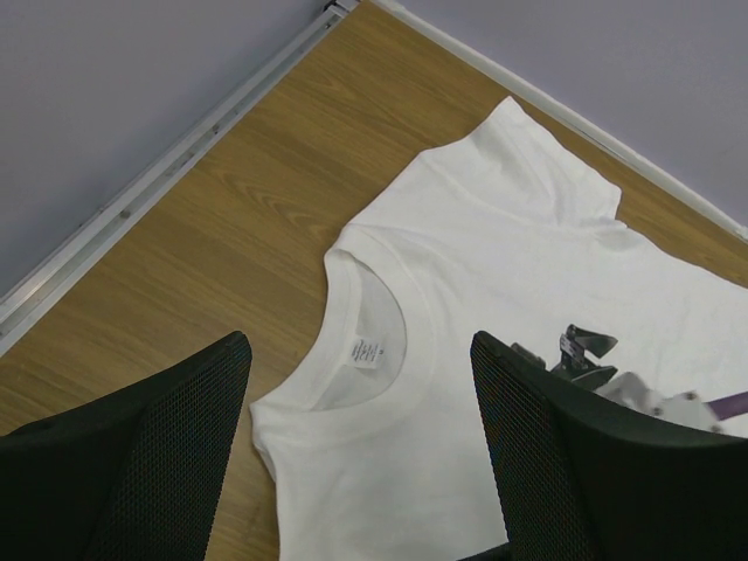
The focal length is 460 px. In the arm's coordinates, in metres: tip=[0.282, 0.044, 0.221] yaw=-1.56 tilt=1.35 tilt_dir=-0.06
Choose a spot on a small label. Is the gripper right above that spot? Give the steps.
Small label: pixel (367, 353)
Where the gripper would land: (283, 436)
Error right in the image ~ 0.061 m
Error up in the image ~ 0.067 m
Image right, in the arm's axes = (cos(yaw), sin(yaw)) = (cos(-1.56), sin(-1.56)) = (0.011, -1.000)
Image up, in the arm's axes = (-sin(yaw), cos(yaw)) = (1.000, 0.011)
Move = error right * image right + error up * image up = 0.061 * (0.011, -1.000) + 0.067 * (1.000, 0.011) = (0.068, -0.060) m
Goal = tip + move = (0.282, 0.044) + (0.068, -0.060) = (0.350, -0.016) m
Distance to move = sqrt(0.068**2 + (-0.060)**2) = 0.091 m
Lined up (within 0.02 m)? 0.091 >= 0.02, so no
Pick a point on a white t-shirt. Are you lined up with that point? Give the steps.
White t-shirt: pixel (497, 236)
Where the gripper would land: (283, 436)
Error right in the image ~ 0.192 m
Error up in the image ~ 0.199 m
Image right, in the arm's axes = (cos(yaw), sin(yaw)) = (cos(-1.56), sin(-1.56)) = (0.011, -1.000)
Image up, in the arm's axes = (-sin(yaw), cos(yaw)) = (1.000, 0.011)
Move = error right * image right + error up * image up = 0.192 * (0.011, -1.000) + 0.199 * (1.000, 0.011) = (0.201, -0.190) m
Goal = tip + move = (0.282, 0.044) + (0.201, -0.190) = (0.483, -0.146) m
Distance to move = sqrt(0.201**2 + (-0.190)**2) = 0.277 m
Lined up (within 0.02 m)? 0.277 >= 0.02, so no
